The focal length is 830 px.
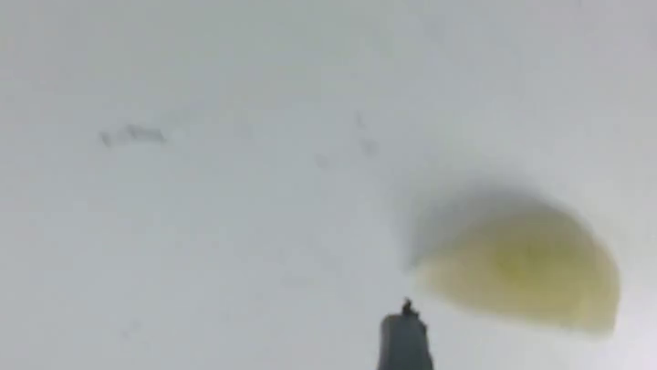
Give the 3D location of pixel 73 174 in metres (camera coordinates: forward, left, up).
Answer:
(0.214, 0.067, 0.003)

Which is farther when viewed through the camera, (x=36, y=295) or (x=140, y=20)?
(x=36, y=295)

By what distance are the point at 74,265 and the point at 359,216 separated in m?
0.079

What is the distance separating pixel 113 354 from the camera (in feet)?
0.774

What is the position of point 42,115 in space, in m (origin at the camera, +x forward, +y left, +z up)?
(0.207, 0.073, 0.018)

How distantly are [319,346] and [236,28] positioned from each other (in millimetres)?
95

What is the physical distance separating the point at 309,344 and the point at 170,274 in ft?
0.149

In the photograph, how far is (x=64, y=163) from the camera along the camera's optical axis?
8.37 inches

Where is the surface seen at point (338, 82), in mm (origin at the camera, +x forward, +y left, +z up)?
(211, -3, 26)

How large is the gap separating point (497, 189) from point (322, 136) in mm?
50

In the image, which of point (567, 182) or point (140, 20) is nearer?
point (140, 20)

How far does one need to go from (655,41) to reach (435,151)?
2.40 inches

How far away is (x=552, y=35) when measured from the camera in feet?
0.690

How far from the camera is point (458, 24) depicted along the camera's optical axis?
20.8cm

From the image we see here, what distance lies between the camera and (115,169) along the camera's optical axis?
214 millimetres

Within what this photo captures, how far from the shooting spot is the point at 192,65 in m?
0.206

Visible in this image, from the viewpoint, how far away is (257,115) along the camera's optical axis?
0.212 meters

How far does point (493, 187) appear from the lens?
8.85 inches

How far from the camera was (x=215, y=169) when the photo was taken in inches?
8.52
